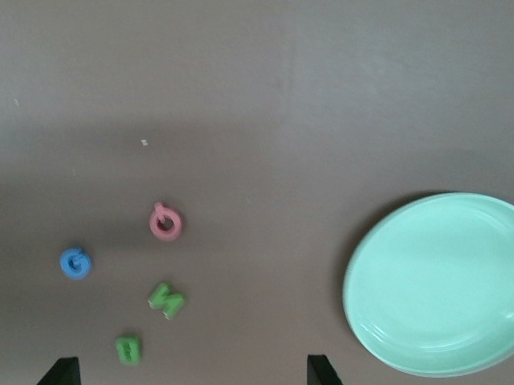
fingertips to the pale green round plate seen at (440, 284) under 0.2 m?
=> Nope.
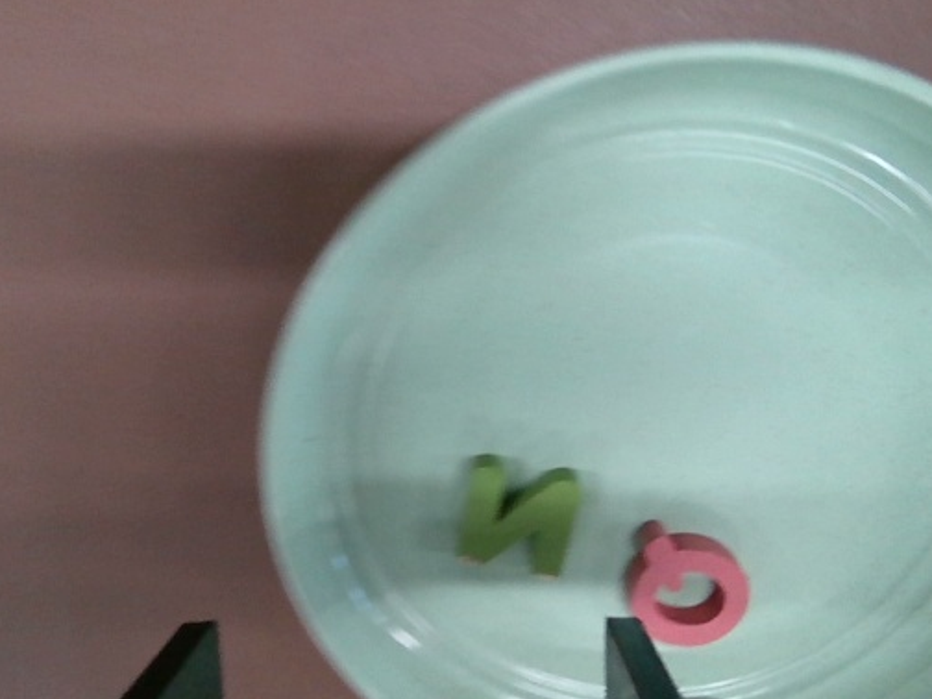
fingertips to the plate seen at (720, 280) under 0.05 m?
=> Nope.
